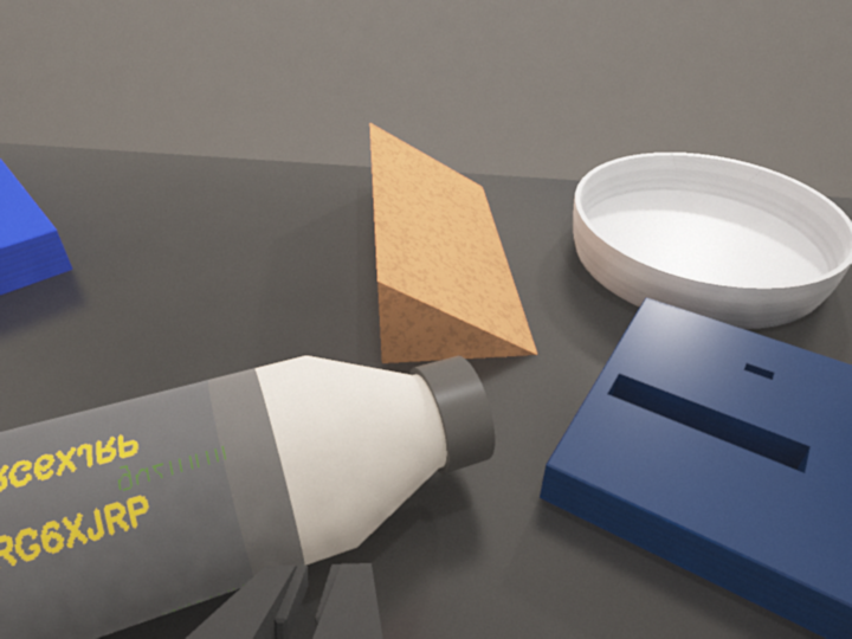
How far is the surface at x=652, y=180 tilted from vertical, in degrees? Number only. 10
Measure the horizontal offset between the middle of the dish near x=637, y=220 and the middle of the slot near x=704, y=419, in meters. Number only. 0.12
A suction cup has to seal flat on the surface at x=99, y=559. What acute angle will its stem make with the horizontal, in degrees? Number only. 34
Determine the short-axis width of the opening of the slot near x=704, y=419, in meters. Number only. 0.01
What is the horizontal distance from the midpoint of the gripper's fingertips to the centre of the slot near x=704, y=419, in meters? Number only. 0.12
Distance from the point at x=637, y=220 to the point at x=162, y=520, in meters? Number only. 0.25
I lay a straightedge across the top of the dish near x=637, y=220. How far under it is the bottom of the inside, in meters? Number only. 0.02
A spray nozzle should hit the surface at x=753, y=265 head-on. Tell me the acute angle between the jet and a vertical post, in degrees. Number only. 0
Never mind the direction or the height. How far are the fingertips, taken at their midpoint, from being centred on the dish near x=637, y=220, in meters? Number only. 0.23
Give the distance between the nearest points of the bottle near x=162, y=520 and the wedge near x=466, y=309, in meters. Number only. 0.03
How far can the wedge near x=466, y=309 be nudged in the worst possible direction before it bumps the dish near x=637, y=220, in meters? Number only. 0.03
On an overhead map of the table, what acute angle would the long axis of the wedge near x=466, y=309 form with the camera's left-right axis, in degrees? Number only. 85
